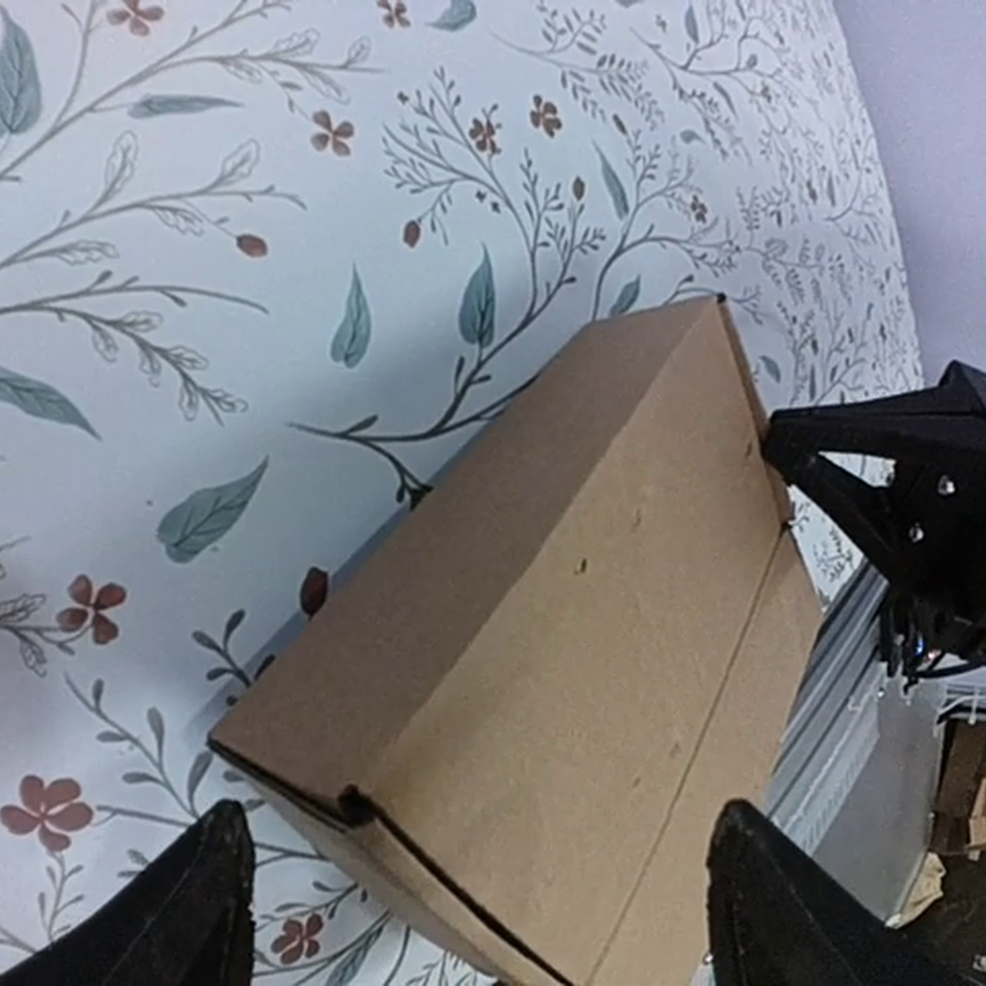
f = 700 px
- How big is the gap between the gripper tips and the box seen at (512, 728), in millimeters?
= 31
